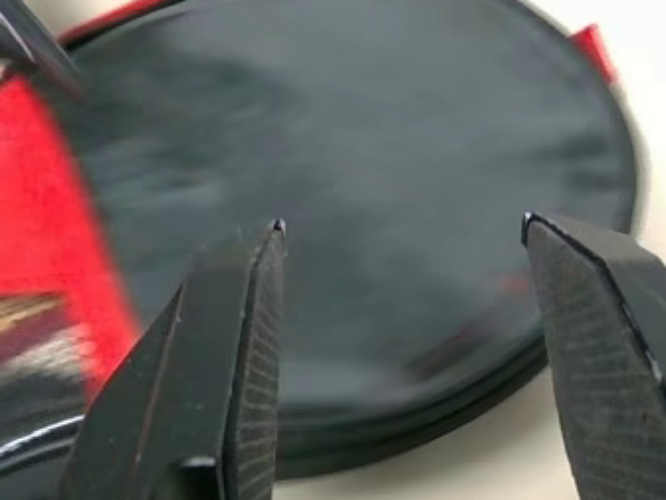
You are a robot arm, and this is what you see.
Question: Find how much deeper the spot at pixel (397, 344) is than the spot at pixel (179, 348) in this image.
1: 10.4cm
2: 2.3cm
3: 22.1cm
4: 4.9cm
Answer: 1: 10.4cm

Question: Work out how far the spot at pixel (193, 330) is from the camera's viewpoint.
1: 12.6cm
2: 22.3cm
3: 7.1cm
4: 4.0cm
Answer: 3: 7.1cm

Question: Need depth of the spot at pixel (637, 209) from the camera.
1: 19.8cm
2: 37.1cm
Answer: 1: 19.8cm

